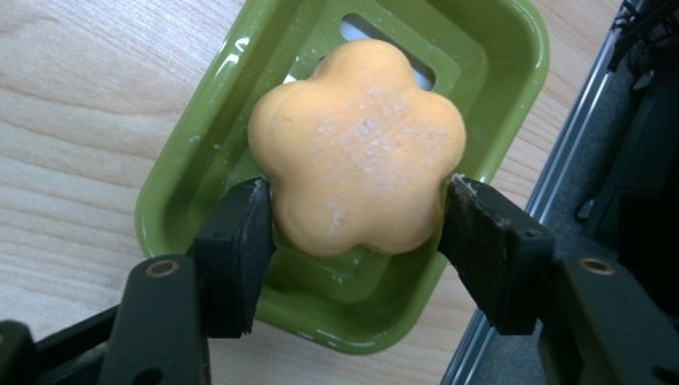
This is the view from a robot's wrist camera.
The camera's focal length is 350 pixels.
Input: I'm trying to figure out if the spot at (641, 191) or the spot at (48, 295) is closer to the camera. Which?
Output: the spot at (48, 295)
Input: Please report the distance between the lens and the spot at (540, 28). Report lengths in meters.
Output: roughly 0.109 metres
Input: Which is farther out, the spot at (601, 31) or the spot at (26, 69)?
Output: the spot at (601, 31)
